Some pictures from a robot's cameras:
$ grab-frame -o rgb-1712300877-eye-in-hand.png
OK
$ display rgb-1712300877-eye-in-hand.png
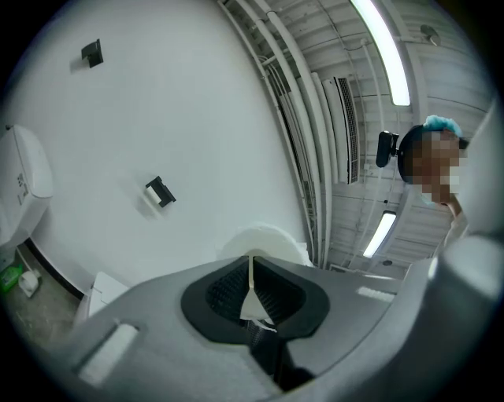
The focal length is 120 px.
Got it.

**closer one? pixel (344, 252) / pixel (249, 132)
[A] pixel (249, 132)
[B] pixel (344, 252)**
[A] pixel (249, 132)

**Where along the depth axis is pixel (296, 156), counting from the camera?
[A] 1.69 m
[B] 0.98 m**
[A] 1.69 m

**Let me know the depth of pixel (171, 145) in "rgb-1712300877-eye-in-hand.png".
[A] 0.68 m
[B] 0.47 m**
[A] 0.68 m

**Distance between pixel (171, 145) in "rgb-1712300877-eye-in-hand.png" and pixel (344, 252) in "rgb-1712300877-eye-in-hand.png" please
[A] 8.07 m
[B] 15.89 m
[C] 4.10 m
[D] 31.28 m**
[C] 4.10 m

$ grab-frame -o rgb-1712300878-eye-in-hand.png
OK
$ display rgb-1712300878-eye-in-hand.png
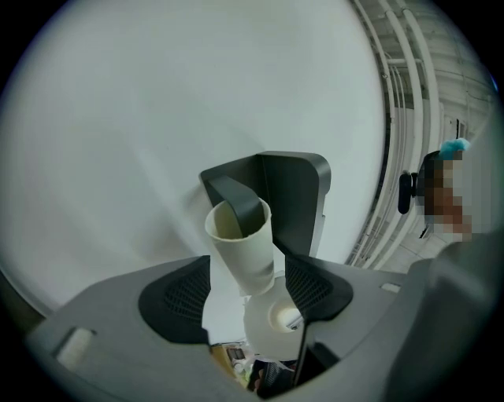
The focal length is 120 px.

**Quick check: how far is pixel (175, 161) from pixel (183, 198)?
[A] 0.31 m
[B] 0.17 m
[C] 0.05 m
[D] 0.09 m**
[C] 0.05 m

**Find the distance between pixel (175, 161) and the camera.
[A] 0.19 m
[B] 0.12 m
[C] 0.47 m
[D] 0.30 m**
[B] 0.12 m

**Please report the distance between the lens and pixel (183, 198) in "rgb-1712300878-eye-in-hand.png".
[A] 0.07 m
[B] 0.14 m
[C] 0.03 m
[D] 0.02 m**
[B] 0.14 m

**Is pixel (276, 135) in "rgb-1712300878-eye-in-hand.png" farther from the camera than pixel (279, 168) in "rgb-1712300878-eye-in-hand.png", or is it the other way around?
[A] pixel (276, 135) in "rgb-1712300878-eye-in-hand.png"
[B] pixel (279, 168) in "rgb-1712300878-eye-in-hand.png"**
[A] pixel (276, 135) in "rgb-1712300878-eye-in-hand.png"

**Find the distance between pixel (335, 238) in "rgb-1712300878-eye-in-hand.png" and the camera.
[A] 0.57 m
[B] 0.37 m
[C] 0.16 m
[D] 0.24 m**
[A] 0.57 m

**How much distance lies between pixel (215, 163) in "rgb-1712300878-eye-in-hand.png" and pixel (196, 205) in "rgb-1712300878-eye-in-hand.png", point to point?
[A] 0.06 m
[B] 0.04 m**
[A] 0.06 m

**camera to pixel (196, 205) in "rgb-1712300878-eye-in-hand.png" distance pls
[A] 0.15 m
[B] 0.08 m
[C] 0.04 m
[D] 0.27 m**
[A] 0.15 m

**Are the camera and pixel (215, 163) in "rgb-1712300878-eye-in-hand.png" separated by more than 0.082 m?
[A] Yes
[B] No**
[A] Yes

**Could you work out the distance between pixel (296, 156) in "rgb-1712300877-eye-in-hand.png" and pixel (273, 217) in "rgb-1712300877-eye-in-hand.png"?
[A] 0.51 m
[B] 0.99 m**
[B] 0.99 m

